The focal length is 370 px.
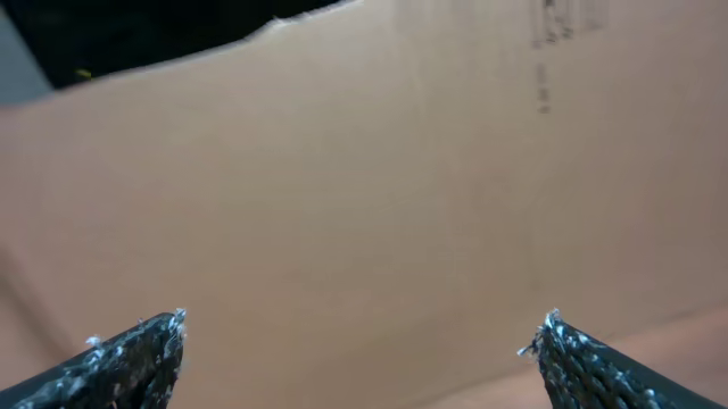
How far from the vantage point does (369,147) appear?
575mm

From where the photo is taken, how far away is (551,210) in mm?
647

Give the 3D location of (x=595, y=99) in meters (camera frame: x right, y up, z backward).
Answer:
(0.369, 0.169, -0.587)

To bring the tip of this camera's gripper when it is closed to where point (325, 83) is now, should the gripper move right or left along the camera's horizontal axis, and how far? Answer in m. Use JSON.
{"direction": "left", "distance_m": 0.056}

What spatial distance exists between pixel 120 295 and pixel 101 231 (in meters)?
0.119

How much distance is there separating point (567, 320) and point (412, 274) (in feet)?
1.137

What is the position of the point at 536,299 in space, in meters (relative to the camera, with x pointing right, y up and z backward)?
(0.330, -0.182, -0.710)

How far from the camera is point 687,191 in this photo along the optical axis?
662mm

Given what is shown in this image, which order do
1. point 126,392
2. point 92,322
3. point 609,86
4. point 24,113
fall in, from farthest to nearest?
point 92,322
point 609,86
point 24,113
point 126,392

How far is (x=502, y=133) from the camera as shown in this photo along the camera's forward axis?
23.22 inches

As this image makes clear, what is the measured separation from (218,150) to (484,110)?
41.0 cm

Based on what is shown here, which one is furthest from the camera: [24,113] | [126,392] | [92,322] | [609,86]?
[92,322]

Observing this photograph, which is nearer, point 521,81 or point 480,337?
point 521,81

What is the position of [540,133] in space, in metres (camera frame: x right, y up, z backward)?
(0.285, 0.116, -0.596)

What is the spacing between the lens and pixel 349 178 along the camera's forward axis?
589mm

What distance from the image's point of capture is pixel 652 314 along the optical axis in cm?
75.3

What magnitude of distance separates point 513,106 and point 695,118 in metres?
0.326

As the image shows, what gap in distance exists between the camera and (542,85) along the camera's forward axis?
0.570 meters

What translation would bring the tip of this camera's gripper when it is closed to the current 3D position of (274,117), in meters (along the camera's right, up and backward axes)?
(-0.133, 0.163, -0.451)

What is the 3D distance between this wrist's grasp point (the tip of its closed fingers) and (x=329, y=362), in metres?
0.674

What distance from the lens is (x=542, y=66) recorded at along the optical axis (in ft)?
1.840

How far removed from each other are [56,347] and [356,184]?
1.959ft

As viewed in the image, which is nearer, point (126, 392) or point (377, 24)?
point (126, 392)

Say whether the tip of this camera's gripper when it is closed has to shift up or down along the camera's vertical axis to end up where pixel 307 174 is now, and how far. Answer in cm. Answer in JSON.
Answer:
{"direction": "up", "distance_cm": 8.2}

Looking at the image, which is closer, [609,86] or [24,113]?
[24,113]

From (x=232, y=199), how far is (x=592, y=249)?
646 mm

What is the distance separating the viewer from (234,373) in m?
0.695
